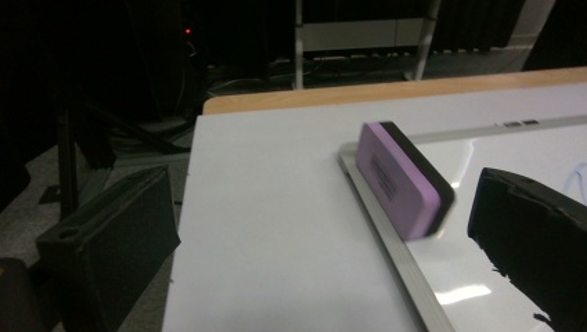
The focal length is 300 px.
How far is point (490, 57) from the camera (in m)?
2.281
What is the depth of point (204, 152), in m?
0.351
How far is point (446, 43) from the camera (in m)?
2.251
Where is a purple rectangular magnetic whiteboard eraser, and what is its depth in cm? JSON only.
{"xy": [410, 188], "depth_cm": 22.4}
